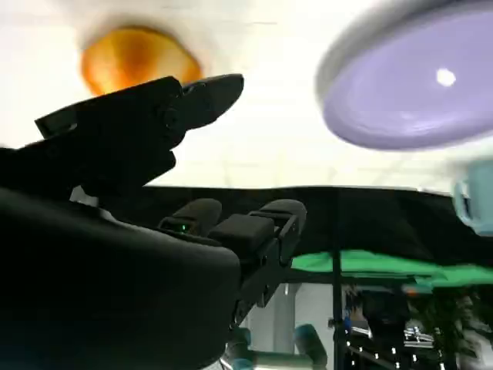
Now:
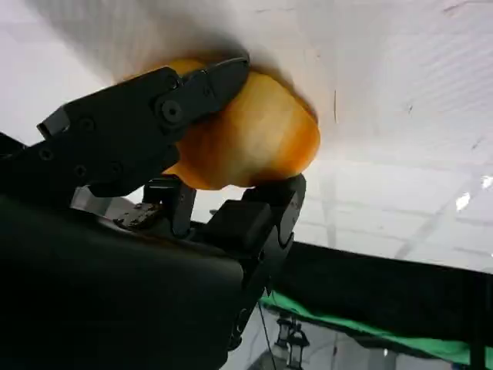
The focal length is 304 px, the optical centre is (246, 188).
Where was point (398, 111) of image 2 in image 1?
[238, 73]
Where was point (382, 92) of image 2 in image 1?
[229, 64]
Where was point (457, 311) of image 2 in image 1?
[320, 235]
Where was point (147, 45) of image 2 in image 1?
[102, 38]
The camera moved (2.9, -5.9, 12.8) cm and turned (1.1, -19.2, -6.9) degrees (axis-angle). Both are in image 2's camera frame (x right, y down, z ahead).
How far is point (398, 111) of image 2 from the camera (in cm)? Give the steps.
Same point in image 1: (238, 73)
Lens distortion: small
With the camera's turn undone = (238, 73) rotated by (-1.1, 19.2, 6.9) degrees = (357, 80)
Shift in x = 357 - 398 = -41 px
Pixels from centre = 357 - 246 = 111 px
Depth = (focal length × move right - pixels from centre × move ahead) / shift = (304 × 2.9 - 111 × 12.8) / (-41) = (881.6 - 1420.8) / (-41) = -539.2 / (-41) = 13.2 cm
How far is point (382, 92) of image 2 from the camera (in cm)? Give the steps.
Same point in image 1: (229, 64)
Lens distortion: small
With the camera's turn undone = (229, 64) rotated by (-1.1, 19.2, 6.9) degrees = (348, 70)
Shift in x = 348 - 382 = -34 px
Pixels from centre = 348 - 246 = 102 px
Depth = (focal length × move right - pixels from centre × move ahead) / shift = (304 × 2.9 - 102 × 12.8) / (-34) = (881.6 - 1305.6) / (-34) = -424 / (-34) = 12.5 cm
